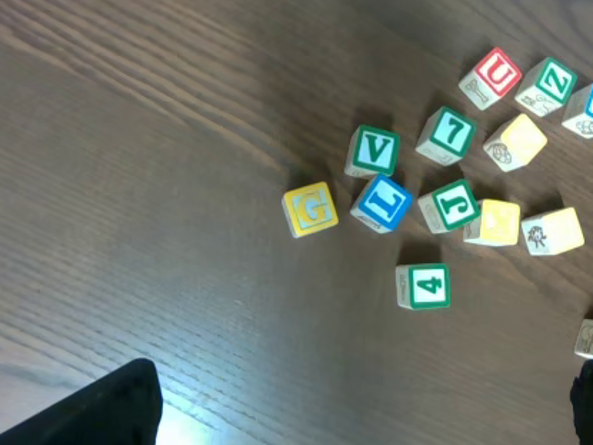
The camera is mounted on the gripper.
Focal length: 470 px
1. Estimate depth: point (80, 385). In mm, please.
322 mm.
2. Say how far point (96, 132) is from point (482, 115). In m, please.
Best guess: 0.289 m.
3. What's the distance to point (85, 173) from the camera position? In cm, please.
Looks like 33.4 cm.
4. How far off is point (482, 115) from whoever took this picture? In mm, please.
363 mm.
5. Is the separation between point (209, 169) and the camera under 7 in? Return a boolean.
False
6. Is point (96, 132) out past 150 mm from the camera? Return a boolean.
True
